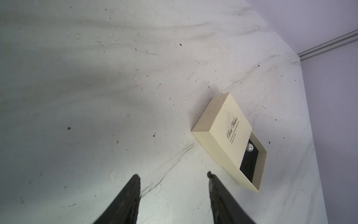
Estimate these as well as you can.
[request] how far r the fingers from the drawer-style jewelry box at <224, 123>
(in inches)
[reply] 4.6 inches
